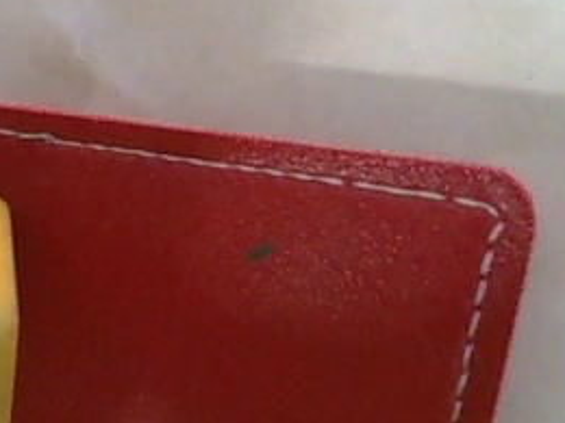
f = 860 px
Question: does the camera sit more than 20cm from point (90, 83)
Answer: no

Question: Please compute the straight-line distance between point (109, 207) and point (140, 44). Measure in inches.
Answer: I'd say 0.9in.

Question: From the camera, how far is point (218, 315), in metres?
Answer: 0.089m.

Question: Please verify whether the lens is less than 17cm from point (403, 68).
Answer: yes

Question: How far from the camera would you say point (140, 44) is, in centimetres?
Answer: Approximately 10.4cm.

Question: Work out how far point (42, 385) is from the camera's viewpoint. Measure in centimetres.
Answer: I'd estimate 9.7cm.

